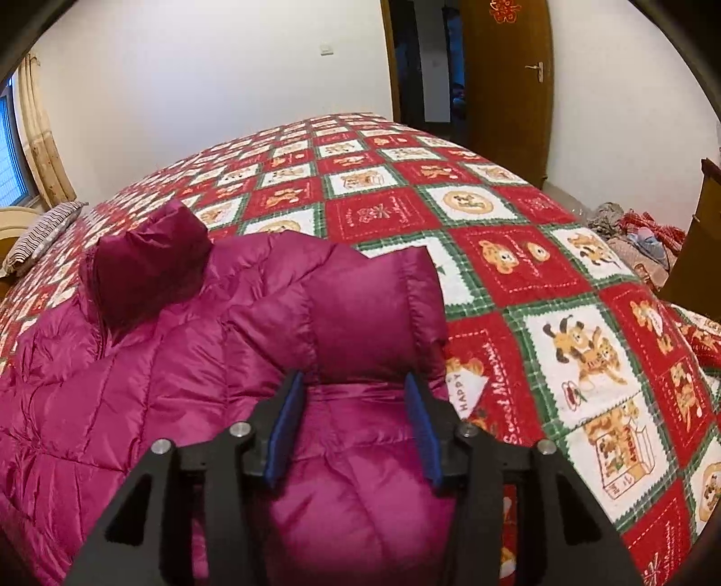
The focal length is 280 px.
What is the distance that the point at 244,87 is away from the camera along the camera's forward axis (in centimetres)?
121.1

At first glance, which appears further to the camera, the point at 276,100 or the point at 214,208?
the point at 276,100

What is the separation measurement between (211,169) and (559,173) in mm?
1846

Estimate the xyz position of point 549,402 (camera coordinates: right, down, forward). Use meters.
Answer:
(0.090, 0.044, 0.098)

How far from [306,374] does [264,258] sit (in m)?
0.094

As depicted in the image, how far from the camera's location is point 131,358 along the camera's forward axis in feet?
0.420

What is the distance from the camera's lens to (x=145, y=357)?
0.128 metres

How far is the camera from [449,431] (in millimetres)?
75

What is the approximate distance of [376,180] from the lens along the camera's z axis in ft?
0.966

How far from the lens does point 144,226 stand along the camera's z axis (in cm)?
15.0

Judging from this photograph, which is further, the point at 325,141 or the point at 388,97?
the point at 388,97

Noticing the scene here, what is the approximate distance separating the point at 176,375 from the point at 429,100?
11.934ft

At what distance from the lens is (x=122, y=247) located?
136 mm

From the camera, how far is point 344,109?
149.2 cm

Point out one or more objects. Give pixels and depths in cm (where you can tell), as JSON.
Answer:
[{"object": "puffy sleeve", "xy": [369, 311], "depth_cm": 11.1}, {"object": "jacket", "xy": [149, 383], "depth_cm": 11.5}, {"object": "open brown door", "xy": [509, 86]}]

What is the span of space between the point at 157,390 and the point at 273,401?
2.95 inches

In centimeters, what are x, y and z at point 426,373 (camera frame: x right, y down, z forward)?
(3.1, 2.7, 11.1)
